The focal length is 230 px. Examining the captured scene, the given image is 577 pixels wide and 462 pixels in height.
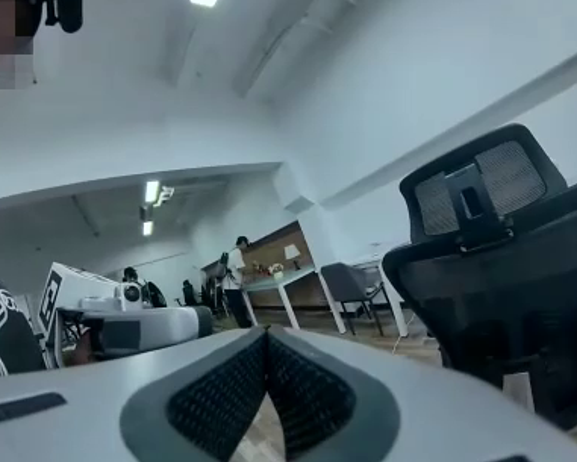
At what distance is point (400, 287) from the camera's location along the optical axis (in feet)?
1.75

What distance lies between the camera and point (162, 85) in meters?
1.91

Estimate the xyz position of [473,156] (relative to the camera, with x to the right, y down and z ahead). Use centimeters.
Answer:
(32.6, -12.3, 33.2)

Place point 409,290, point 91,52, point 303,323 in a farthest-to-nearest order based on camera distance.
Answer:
point 303,323 → point 91,52 → point 409,290

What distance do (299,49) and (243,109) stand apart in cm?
94.9

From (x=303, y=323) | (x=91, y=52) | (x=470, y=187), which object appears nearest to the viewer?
(x=470, y=187)

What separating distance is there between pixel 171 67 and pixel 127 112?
75.6 centimetres

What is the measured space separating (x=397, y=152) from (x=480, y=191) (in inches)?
69.93

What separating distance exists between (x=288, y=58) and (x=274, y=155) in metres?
1.13

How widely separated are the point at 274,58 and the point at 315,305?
3193mm

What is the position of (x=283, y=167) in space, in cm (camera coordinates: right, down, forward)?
(-5.0, -76.3, 267.2)

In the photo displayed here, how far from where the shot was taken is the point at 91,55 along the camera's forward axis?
1.36 meters

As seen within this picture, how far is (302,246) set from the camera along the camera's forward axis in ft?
9.88

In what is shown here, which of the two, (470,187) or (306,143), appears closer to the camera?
(470,187)

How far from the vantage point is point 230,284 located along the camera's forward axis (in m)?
3.27

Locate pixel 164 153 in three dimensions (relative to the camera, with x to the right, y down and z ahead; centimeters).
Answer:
(-111.4, -68.7, 181.0)

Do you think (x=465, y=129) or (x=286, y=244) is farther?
(x=286, y=244)

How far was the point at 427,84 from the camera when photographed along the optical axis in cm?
146.2

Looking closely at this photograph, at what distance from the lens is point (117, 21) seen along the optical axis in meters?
1.19

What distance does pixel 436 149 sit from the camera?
165.9 centimetres

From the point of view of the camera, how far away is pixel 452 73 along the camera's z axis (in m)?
1.31

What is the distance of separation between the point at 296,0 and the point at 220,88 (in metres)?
1.30

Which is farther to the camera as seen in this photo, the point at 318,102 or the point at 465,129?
the point at 318,102
